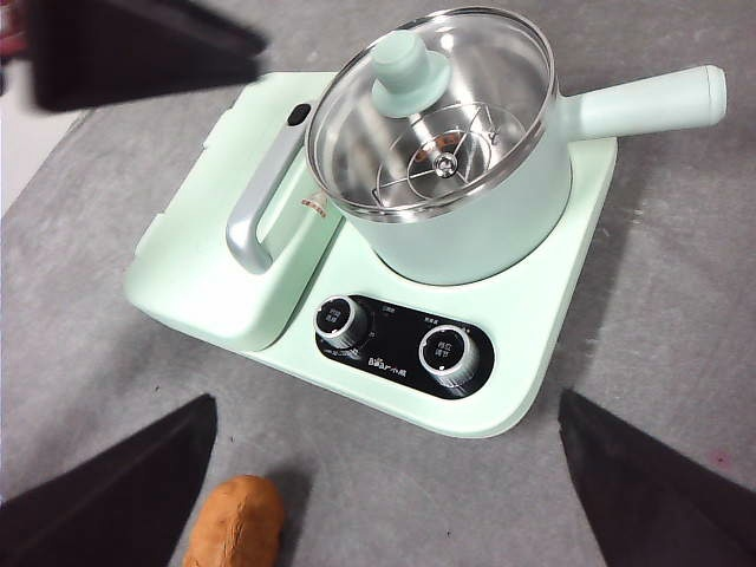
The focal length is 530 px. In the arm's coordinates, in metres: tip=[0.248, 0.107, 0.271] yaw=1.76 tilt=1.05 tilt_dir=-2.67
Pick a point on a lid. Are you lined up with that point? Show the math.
Lid: at (431, 115)
Where the gripper would land if lowered straight down: (574, 561)
Offset right in the image: about -0.011 m
Offset up in the image: about 0.204 m
Image right, in the arm's axes = (cos(yaw), sin(yaw)) = (cos(1.76), sin(1.76)) = (-0.188, 0.982)
Image up, in the arm's axes = (-sin(yaw), cos(yaw)) = (-0.982, -0.188)
Move = offset right * image right + offset up * image up = -0.011 * (-0.188, 0.982) + 0.204 * (-0.982, -0.188) = (-0.198, -0.049) m
New position = tip + move = (0.248, 0.107) + (-0.198, -0.049) = (0.050, 0.058) m
Distance to move = sqrt((-0.198)^2 + (-0.049)^2) = 0.204 m
Lined up (within 0.02 m)? 0.204 >= 0.02, so no
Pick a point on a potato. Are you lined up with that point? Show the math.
Potato: at (240, 522)
Where the gripper would land if lowered straight down: (574, 561)
Offset right in the image: about -0.200 m
Offset up in the image: about 0.026 m
Image right, in the arm's axes = (cos(yaw), sin(yaw)) = (cos(1.76), sin(1.76)) = (-0.188, 0.982)
Image up, in the arm's axes = (-sin(yaw), cos(yaw)) = (-0.982, -0.188)
Move = offset right * image right + offset up * image up = -0.200 * (-0.188, 0.982) + 0.026 * (-0.982, -0.188) = (0.012, -0.201) m
New position = tip + move = (0.248, 0.107) + (0.012, -0.201) = (0.260, -0.094) m
Distance to move = sqrt(0.012^2 + (-0.201)^2) = 0.201 m
Lined up (within 0.02 m)? 0.201 >= 0.02, so no
